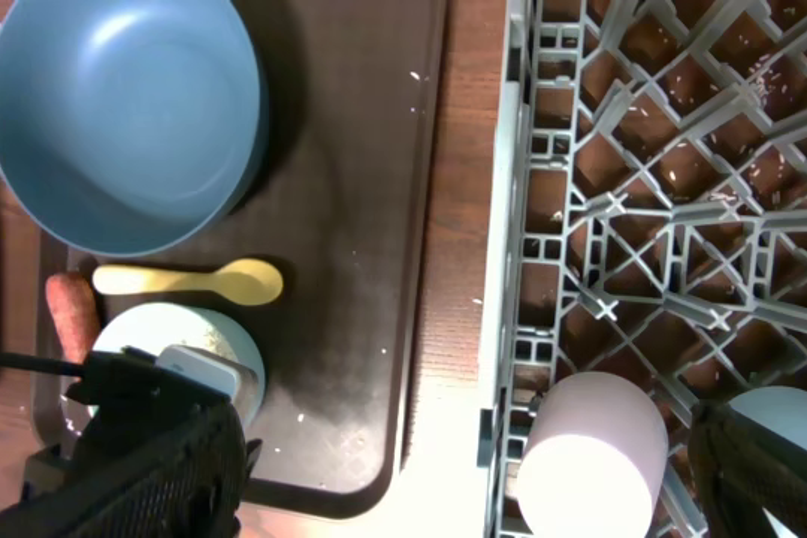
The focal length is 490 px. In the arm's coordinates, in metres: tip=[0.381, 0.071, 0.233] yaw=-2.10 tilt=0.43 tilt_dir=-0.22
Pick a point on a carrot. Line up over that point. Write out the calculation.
Carrot: pixel (69, 298)
Spot straight below the gripper: (498, 334)
Error right in the image ≈ -0.319 m
Error up in the image ≈ 0.005 m
Image right, in the arm's axes = (cos(yaw), sin(yaw)) = (cos(-2.10), sin(-2.10)) = (-0.505, -0.863)
Image up, in the arm's axes = (-sin(yaw), cos(yaw)) = (0.863, -0.505)
Move = error right × image right + error up × image up = -0.319 × (-0.505, -0.863) + 0.005 × (0.863, -0.505) = (0.165, 0.273) m
New position = tip + move = (0.381, 0.071) + (0.165, 0.273) = (0.546, 0.344) m
Length of the move = √(0.165² + 0.273²) = 0.319 m
Lined up before the move (within 0.02 m)? 0.319 ≥ 0.02, so no
